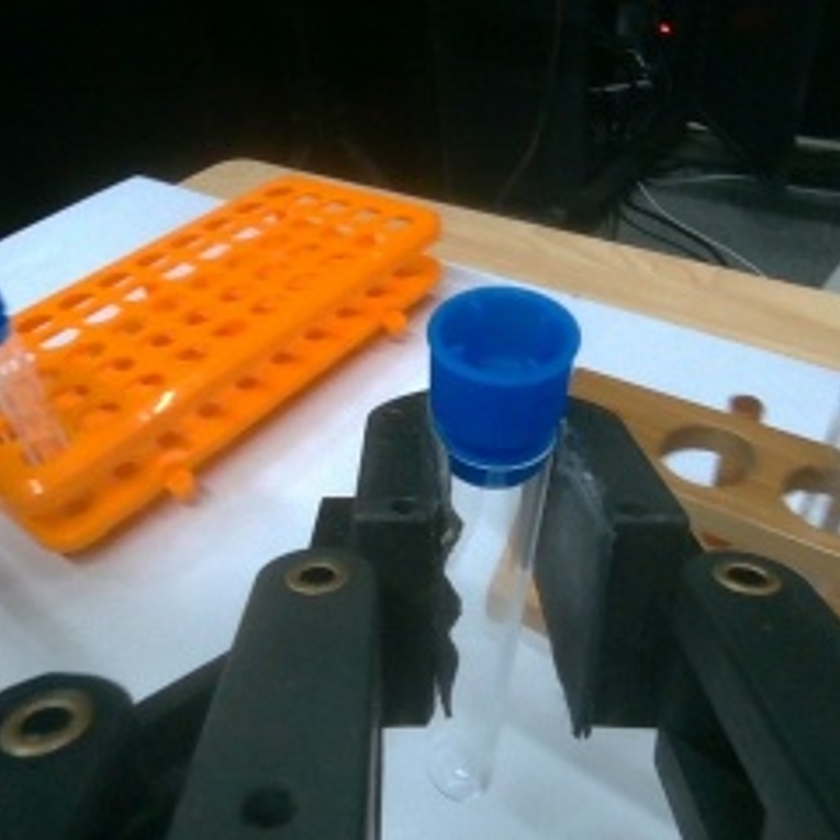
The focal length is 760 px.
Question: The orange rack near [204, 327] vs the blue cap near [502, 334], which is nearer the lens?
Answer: blue cap

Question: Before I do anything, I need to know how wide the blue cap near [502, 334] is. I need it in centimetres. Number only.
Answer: 1.3

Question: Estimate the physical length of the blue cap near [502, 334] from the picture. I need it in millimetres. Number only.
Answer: 20

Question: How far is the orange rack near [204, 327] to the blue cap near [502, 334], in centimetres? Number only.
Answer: 27.7

